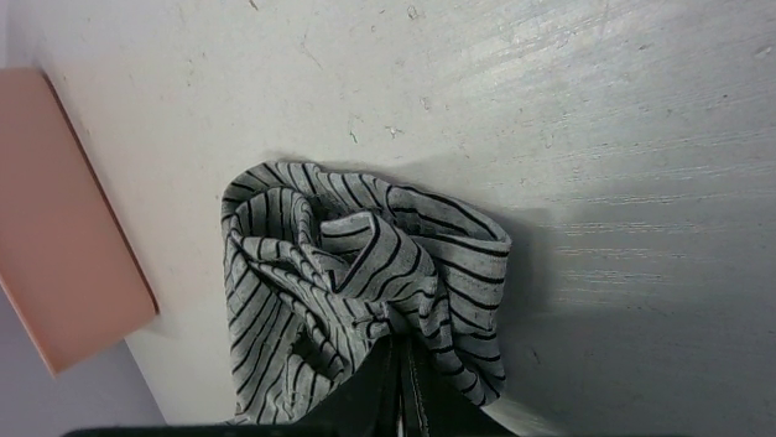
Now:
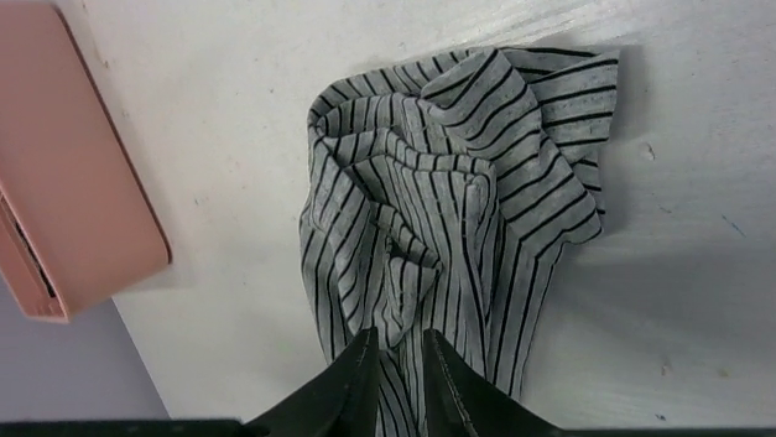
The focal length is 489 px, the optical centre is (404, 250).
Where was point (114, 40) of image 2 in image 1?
[91, 114]
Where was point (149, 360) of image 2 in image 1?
[153, 387]
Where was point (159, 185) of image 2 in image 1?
[141, 246]
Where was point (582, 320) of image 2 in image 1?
out of view
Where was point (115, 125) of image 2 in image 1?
[101, 185]
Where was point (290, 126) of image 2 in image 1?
hidden
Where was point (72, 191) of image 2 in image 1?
[58, 254]
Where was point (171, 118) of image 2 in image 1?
[143, 193]
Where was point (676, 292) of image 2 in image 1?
out of view
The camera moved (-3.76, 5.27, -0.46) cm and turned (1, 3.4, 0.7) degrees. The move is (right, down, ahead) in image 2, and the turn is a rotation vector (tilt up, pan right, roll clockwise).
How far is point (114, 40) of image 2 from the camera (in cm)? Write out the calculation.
Same point in image 1: (91, 114)
Lens distortion: small
Without the rotation = (91, 114) rotated by (-1, -3.4, -0.7) degrees = (48, 122)
Disparity in y = 122 - 40 = 82 px
Pixels from centre = 122 - 250 = -128 px
Depth = (focal length * move down - pixels from centre * move ahead) / disparity = (489 * 5.27 - (-128) * (-0.46)) / 82 = (2577.03 - 58.88) / 82 = 2518.15 / 82 = 30.7 cm
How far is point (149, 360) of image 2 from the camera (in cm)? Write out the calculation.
Same point in image 1: (153, 387)
Lens distortion: small
Without the rotation = (153, 387) rotated by (-1, -3.4, -0.7) degrees = (116, 404)
Disparity in y = 404 - 360 = 44 px
Pixels from centre = 404 - 250 = 154 px
Depth = (focal length * move down - pixels from centre * move ahead) / disparity = (489 * 5.27 - 154 * (-0.46)) / 44 = (2577.03 - (-70.84)) / 44 = 2647.87 / 44 = 60.2 cm
